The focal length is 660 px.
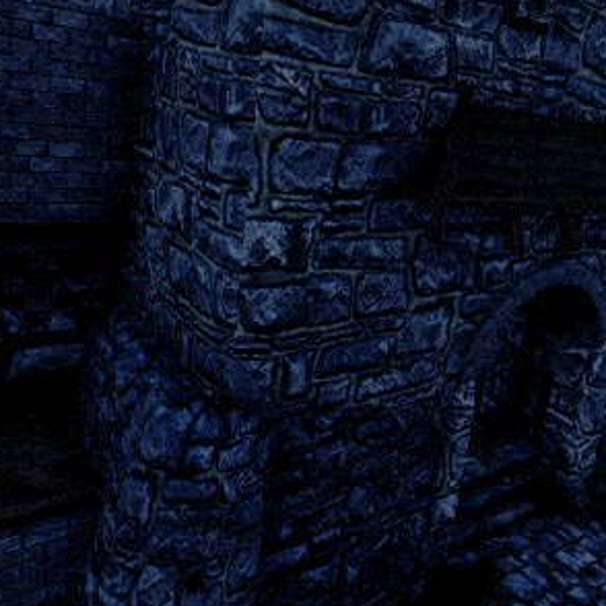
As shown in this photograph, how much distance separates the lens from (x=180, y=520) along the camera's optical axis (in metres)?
6.80

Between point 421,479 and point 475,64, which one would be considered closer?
point 475,64

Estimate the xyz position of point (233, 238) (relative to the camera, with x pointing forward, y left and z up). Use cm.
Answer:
(663, 63, 64)

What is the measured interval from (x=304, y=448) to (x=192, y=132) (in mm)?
3610

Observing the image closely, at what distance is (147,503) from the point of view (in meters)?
6.85

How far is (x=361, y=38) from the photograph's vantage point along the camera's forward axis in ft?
20.5

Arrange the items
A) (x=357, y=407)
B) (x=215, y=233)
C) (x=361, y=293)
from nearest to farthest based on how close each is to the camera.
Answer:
1. (x=215, y=233)
2. (x=361, y=293)
3. (x=357, y=407)

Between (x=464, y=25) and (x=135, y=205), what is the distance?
471 cm

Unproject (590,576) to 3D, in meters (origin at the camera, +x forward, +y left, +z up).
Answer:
(9.39, -4.19, -3.98)

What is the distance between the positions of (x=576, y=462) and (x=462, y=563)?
2.78 m

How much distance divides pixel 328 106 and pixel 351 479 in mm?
4308

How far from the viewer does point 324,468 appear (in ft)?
25.4

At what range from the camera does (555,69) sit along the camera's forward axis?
7.68m

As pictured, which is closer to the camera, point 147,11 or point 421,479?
point 147,11

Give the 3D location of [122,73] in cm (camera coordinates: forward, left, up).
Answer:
(837, 214, 282)

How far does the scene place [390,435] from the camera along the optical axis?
828cm

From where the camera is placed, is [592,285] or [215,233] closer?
[215,233]

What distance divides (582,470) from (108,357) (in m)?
7.71

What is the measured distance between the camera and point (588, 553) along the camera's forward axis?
988 centimetres

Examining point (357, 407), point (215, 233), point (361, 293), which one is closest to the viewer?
point (215, 233)

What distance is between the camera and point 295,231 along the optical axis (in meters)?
6.68

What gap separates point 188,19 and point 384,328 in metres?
3.98

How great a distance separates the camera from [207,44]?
6668mm
